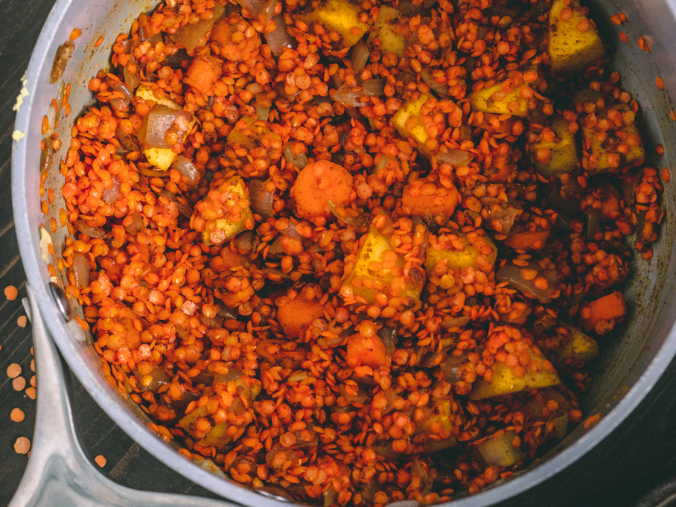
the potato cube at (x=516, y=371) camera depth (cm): 30
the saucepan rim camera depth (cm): 25
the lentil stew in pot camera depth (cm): 32
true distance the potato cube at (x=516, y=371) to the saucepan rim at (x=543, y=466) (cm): 5
